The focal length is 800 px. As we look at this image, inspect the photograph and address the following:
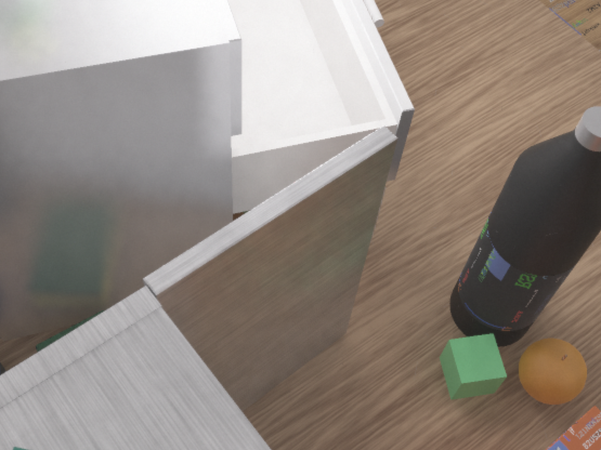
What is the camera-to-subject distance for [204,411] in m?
0.433

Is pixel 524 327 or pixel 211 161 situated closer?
pixel 211 161

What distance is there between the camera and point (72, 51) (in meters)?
0.527

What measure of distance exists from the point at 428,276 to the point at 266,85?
0.873 feet

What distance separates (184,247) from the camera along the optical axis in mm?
743

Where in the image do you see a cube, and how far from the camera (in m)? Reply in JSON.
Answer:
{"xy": [472, 366], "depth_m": 0.759}

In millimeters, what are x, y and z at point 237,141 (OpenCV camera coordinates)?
(-61, -82, 784)

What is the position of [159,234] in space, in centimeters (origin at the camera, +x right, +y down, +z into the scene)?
(-12.5, 0.8, 71.2)

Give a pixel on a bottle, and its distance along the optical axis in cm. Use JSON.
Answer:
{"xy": [538, 228], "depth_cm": 63.8}

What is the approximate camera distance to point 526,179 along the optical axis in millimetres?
633

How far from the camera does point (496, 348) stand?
2.528 feet

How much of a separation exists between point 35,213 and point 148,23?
0.190 meters

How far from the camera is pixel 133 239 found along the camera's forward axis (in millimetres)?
707

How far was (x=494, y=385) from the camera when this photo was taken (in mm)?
773

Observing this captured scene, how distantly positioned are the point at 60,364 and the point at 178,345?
2.56 inches

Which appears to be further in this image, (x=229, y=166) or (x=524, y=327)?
(x=524, y=327)

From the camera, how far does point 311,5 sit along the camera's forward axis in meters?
0.853

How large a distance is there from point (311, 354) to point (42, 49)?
1.302ft
